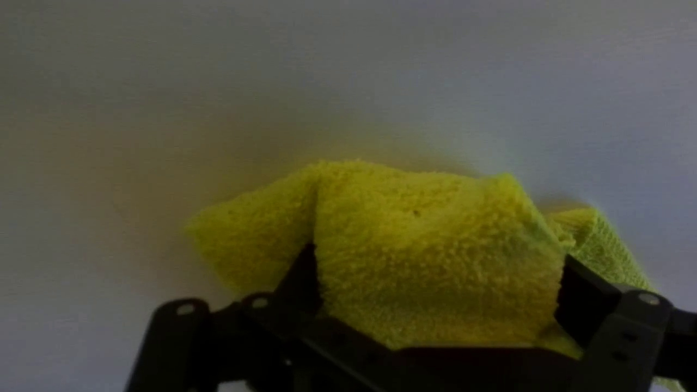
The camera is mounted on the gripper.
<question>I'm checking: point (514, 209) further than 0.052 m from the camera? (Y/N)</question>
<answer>Y</answer>
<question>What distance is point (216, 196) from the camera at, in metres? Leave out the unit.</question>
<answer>0.156</answer>
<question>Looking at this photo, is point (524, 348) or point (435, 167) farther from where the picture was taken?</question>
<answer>point (435, 167)</answer>
